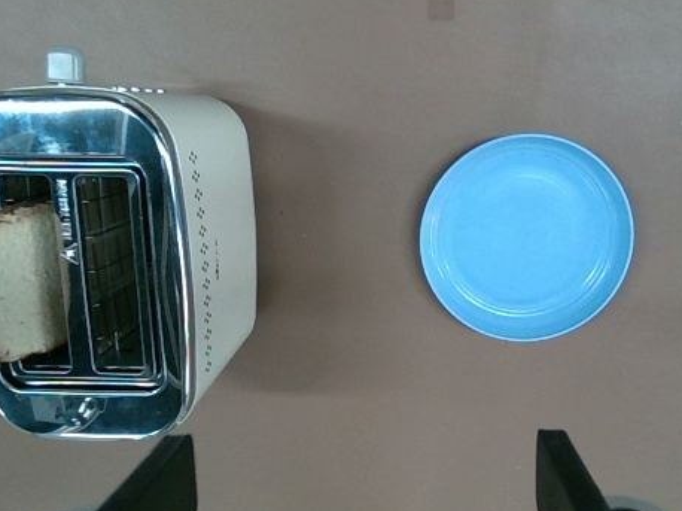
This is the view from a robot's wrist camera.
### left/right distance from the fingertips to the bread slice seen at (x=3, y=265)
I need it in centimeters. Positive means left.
24.5

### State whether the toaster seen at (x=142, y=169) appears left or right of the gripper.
left

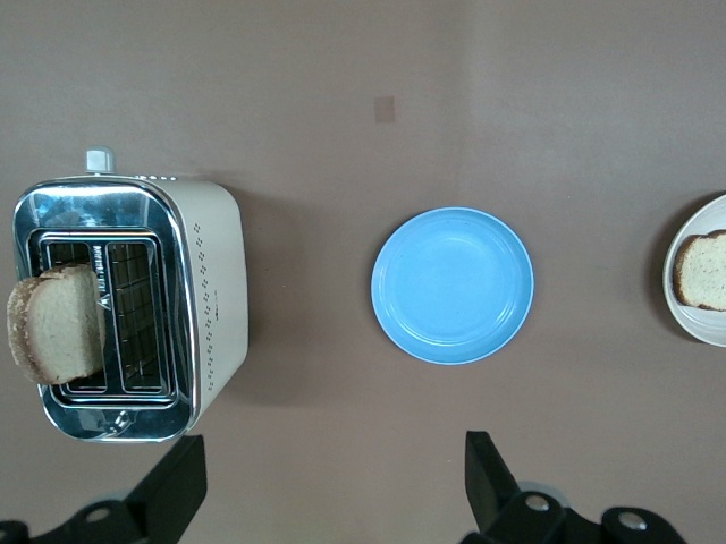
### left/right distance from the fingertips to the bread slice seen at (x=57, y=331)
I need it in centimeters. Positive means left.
25.2

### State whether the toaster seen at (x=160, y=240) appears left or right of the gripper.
left

